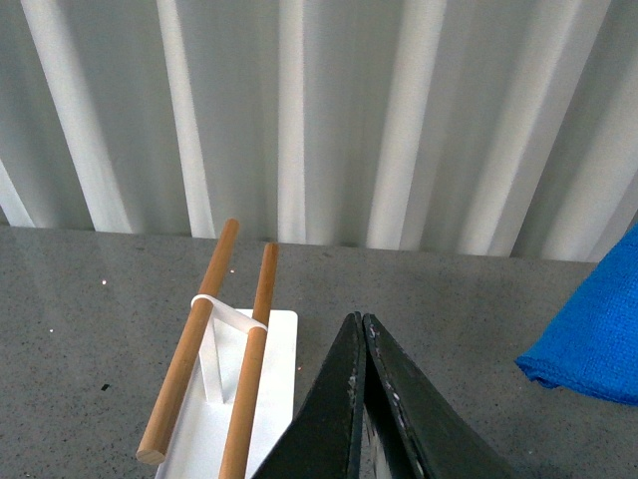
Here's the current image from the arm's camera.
Question: So how far away from us is the point at (313,192) in this picture?
(A) 119 cm
(B) 58 cm
(C) 501 cm
(D) 244 cm
Answer: (B)

Question: How far away does the point at (635,200) sit from the point where this was shot?
(A) 34 cm
(B) 60 cm
Answer: (B)

Question: Pick the farther one: the point at (233,320) or the point at (111,146).
(A) the point at (233,320)
(B) the point at (111,146)
Answer: (B)

Question: For the log: distance between the point at (635,200) and the point at (271,284)?
(A) 58 cm
(B) 109 cm
(C) 17 cm
(D) 31 cm
Answer: (A)

Question: What distance is there between the point at (443,167) and the point at (233,320)?
(A) 41 cm
(B) 13 cm
(C) 23 cm
Answer: (A)

Question: From the viewpoint of this shot, is the point at (443,167) under 35 cm away?
(A) No
(B) Yes
Answer: (A)

Question: how far apart the point at (180,464) and the point at (111,146)
(A) 43 cm
(B) 22 cm
Answer: (A)

Question: How far off is the point at (271,284) from whoever took this picture?
(A) 80 cm
(B) 36 cm
Answer: (B)

